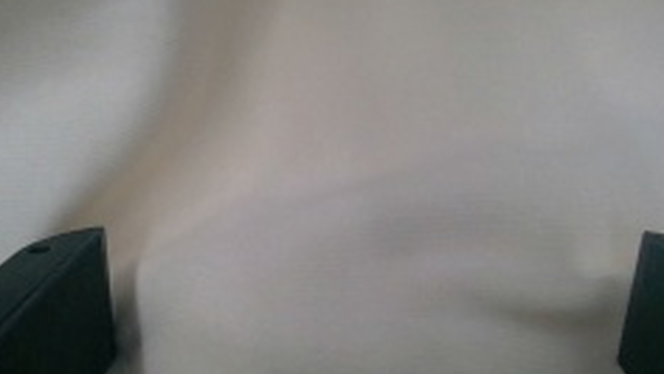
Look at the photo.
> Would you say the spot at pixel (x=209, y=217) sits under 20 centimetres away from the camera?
Yes
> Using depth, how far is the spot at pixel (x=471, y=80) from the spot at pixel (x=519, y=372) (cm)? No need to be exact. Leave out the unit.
5
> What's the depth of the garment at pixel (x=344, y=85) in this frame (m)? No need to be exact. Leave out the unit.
0.12
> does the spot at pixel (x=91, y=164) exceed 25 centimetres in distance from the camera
No
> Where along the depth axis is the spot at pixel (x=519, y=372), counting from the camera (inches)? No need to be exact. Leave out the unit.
4
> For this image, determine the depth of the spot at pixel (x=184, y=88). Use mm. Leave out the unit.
110
